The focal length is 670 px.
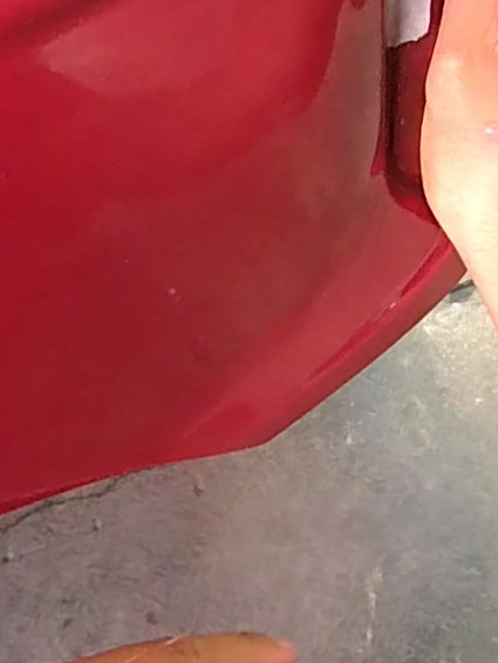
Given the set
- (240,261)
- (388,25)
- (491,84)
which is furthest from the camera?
(240,261)

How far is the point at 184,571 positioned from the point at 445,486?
0.997 feet

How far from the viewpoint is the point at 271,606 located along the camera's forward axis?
2.261 ft

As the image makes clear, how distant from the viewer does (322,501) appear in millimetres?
752

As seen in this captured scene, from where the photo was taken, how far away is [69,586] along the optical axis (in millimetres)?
766

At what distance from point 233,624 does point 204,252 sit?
0.482 metres

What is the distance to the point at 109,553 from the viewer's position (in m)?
0.778

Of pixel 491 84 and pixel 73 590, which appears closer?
pixel 491 84

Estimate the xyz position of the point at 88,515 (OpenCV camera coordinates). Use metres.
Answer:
(-0.183, 0.216, 0.808)

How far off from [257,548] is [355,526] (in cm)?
11.1

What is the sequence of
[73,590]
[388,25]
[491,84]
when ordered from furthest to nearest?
1. [73,590]
2. [388,25]
3. [491,84]

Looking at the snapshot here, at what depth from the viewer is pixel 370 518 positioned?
729mm

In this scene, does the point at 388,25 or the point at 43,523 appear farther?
the point at 43,523

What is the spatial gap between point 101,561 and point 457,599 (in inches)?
15.51

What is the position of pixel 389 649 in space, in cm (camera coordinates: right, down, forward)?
(14.1, 31.6, 64.7)

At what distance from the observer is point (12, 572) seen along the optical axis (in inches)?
30.96

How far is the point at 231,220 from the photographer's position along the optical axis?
350 mm

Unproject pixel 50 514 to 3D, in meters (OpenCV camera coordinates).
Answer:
(-0.228, 0.216, 0.818)

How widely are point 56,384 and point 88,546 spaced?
50.0 cm

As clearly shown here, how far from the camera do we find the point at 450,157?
226mm

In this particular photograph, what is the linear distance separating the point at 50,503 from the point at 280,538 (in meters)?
0.283

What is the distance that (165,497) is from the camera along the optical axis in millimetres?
801
